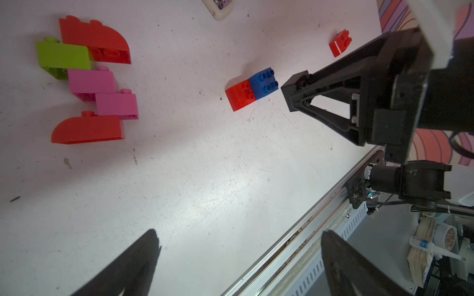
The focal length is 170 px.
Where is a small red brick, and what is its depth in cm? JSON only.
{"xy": [340, 42], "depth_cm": 36.8}
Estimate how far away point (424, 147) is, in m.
0.568
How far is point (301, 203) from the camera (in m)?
0.322
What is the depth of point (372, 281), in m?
0.061
